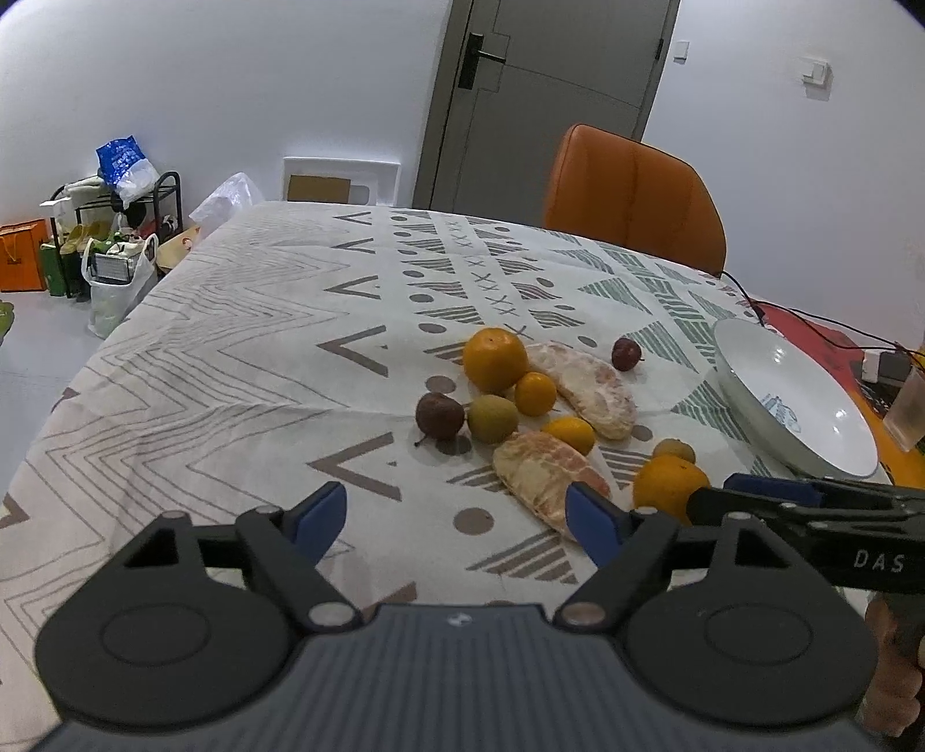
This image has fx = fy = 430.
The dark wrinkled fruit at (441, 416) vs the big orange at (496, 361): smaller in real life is the dark wrinkled fruit.
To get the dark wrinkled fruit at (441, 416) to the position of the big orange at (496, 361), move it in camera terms 30 mm to the right, 29 mm up and 31 mm forward.
